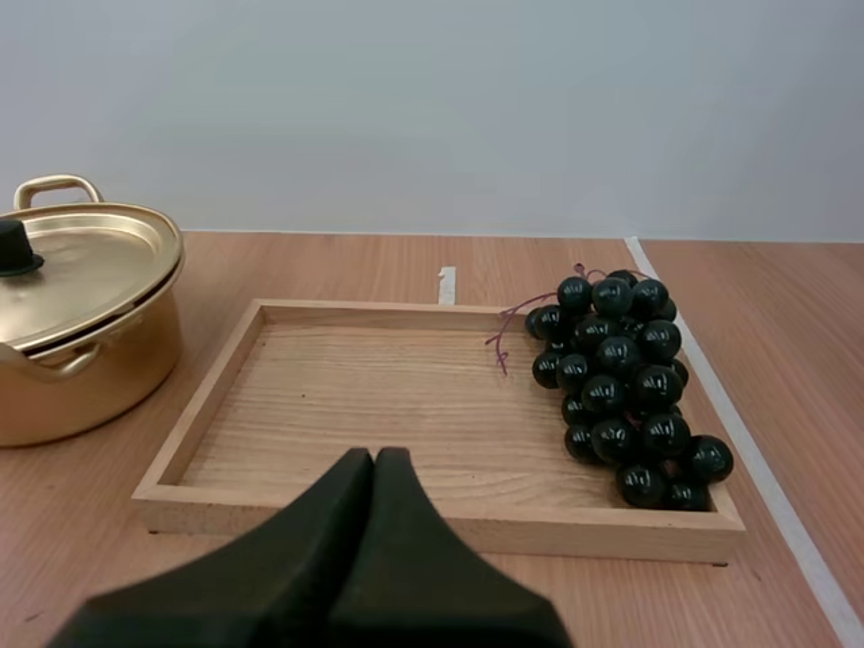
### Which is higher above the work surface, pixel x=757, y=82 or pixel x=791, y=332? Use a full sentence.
The one that's higher is pixel x=757, y=82.

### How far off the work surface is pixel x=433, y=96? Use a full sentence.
Measured up from the work surface, pixel x=433, y=96 is at 12.1 cm.

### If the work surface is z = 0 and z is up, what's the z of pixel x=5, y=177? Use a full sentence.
Measured up from the work surface, pixel x=5, y=177 is at 5.2 cm.

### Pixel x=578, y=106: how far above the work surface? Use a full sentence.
Pixel x=578, y=106 is 11.4 cm above the work surface.

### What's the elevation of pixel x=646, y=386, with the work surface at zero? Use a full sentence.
Relative to the work surface, the height of pixel x=646, y=386 is 5.6 cm.

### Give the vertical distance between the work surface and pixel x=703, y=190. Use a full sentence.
Relative to the work surface, the height of pixel x=703, y=190 is 4.7 cm.

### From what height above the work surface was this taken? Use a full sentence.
The lens's height over the work surface is 21.8 cm.

